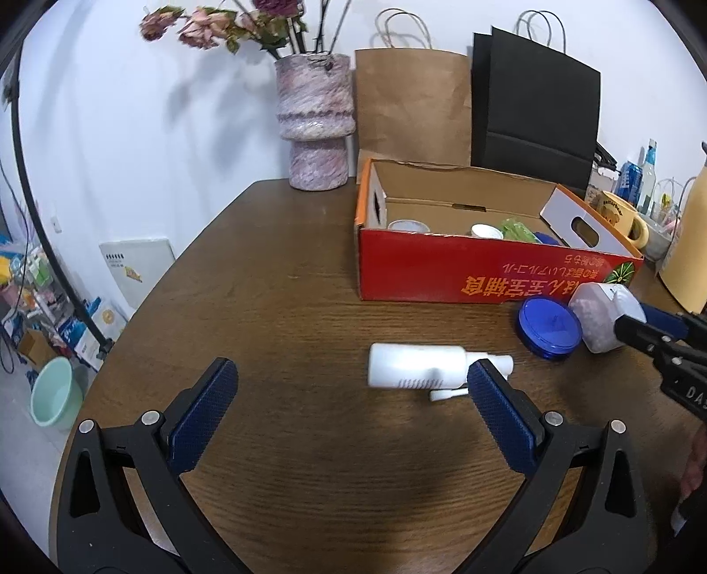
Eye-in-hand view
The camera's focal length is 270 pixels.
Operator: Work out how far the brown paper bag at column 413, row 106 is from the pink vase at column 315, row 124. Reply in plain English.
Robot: About 170 millimetres, straight-line.
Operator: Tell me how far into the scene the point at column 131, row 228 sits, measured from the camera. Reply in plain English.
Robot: I'd say 641 millimetres.
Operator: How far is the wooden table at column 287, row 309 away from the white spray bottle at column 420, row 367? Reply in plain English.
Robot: That's roughly 123 millimetres.
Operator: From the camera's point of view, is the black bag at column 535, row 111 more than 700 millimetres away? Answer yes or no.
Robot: No
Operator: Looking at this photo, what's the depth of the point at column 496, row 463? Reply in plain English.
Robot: Estimated at 117 millimetres.
